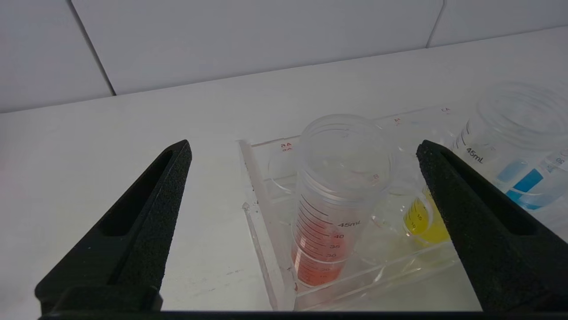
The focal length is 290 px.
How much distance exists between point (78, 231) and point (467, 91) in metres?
0.404

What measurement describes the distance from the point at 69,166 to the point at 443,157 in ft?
0.901

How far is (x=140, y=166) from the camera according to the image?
0.242 meters

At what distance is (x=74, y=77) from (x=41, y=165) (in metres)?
0.092

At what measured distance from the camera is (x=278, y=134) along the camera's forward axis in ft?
0.894

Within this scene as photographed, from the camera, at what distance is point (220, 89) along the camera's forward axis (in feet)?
1.032

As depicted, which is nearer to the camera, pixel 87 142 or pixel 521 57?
pixel 87 142

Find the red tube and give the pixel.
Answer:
[330,213]

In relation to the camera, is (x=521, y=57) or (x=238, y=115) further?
(x=521, y=57)

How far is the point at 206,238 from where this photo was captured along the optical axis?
0.202m

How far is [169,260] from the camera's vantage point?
191 millimetres

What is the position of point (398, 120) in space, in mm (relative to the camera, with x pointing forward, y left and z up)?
(291, -120, 38)

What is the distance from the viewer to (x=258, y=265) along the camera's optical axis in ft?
0.625

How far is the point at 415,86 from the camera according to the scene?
0.332m

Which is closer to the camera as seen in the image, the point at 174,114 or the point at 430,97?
the point at 174,114

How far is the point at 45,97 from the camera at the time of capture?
0.919 feet

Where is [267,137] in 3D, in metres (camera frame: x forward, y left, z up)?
(0.269, 0.013, 0.019)

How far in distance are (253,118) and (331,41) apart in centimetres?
14.5

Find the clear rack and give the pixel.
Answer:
(266, 249)
